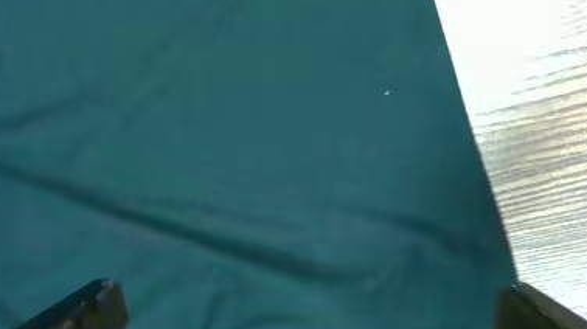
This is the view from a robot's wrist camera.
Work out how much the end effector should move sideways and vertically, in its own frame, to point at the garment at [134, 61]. The gripper should go 14.7 centimeters left and 5.5 centimeters down.
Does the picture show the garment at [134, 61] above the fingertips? Yes.
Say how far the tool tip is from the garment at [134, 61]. That's about 36.5 centimeters.
